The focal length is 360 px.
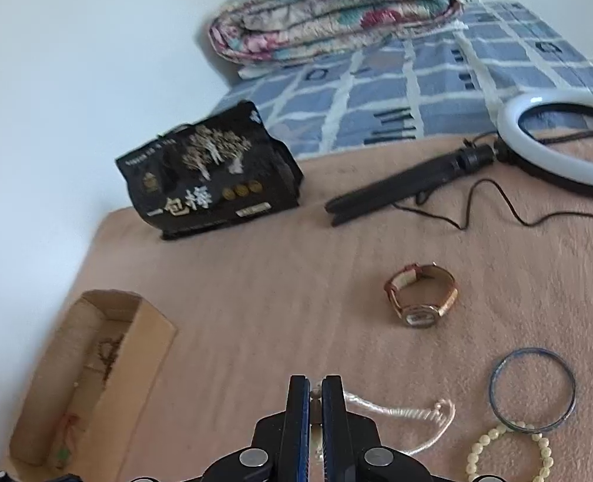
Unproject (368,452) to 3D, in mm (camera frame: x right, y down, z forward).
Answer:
(16, 48, 72)

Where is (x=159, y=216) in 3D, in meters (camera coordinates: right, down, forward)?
(-0.199, -0.040, 0.503)

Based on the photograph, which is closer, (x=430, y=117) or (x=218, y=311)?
(x=218, y=311)

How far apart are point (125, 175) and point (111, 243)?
210 millimetres

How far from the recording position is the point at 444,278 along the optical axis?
290mm

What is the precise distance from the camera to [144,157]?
461 mm

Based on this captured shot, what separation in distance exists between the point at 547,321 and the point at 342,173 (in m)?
0.312

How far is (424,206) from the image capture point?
37.7 cm

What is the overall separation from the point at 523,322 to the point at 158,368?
36.8cm

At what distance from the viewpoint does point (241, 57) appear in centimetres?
99.6

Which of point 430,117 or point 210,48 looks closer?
point 430,117

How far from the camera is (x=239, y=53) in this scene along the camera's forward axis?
3.220ft

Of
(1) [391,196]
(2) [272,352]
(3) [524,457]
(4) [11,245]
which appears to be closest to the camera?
(3) [524,457]

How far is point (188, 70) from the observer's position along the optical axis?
0.951 meters

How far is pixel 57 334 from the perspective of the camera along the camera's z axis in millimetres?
407

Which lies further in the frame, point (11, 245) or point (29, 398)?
point (11, 245)

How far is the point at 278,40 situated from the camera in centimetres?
94.2

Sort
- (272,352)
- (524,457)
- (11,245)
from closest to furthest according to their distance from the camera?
1. (524,457)
2. (272,352)
3. (11,245)

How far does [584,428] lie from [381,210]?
0.301m

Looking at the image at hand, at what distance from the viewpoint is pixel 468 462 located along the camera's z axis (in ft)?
0.620

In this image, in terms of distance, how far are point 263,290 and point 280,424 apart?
0.986 feet

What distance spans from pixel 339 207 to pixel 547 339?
0.259m

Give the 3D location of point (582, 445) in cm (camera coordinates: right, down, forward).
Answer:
(19.5, 13.0, 15.7)
